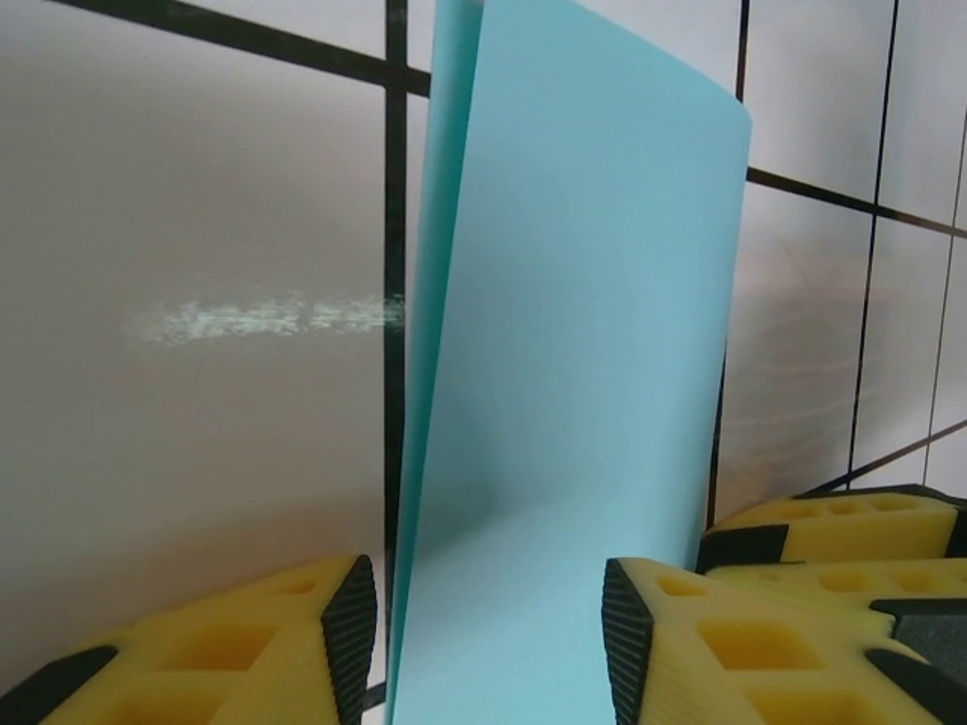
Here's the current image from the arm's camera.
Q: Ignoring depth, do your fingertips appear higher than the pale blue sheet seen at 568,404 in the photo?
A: no
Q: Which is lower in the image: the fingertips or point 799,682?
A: point 799,682
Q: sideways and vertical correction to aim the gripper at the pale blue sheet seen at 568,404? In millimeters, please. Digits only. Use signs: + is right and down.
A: (16, -11)
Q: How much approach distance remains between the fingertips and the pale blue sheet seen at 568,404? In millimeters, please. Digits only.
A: 38
